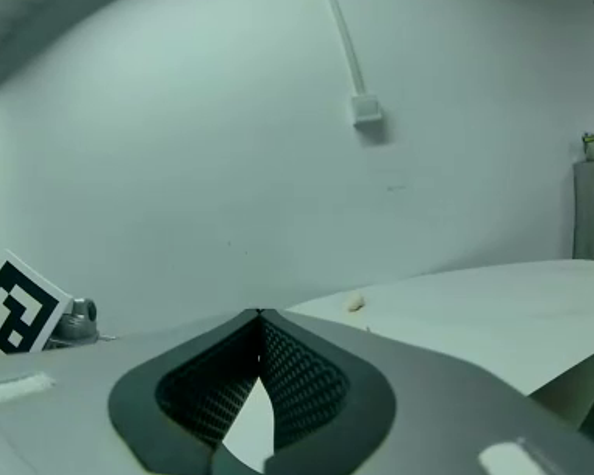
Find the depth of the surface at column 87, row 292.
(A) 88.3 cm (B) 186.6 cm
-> A
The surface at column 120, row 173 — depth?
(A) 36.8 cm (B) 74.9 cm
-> B
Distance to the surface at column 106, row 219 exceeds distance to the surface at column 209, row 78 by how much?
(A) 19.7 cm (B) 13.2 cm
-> B
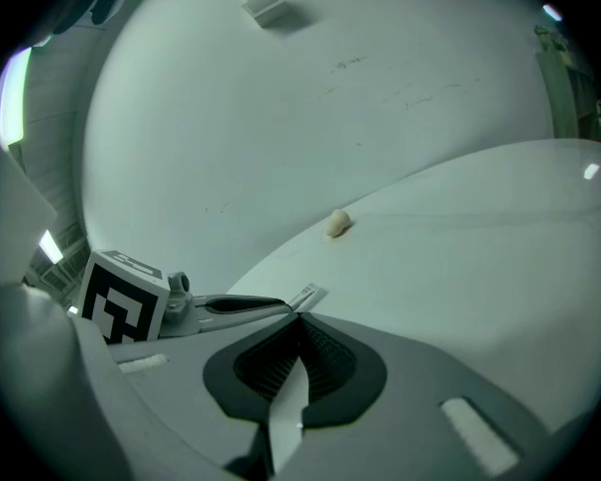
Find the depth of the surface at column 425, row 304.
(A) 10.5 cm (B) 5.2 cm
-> A
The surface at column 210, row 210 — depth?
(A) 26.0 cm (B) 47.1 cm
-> B
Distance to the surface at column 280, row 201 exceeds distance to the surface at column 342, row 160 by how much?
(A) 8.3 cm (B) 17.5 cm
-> A
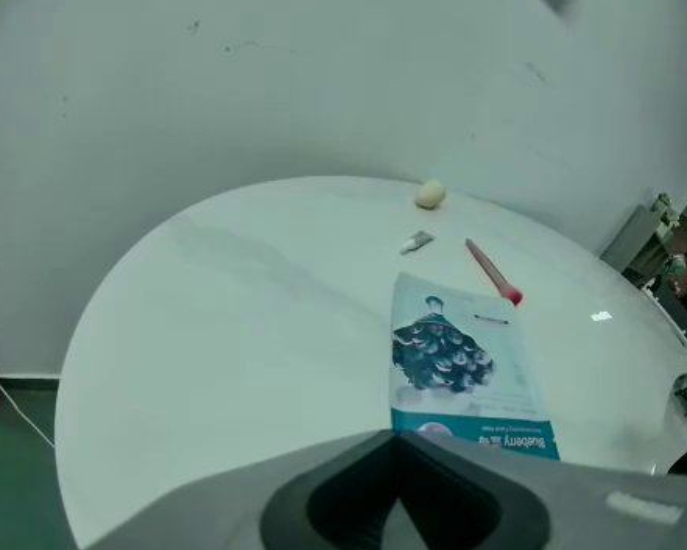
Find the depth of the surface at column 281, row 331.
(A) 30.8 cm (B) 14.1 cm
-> B
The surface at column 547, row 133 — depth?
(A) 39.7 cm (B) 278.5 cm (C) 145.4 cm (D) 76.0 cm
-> A
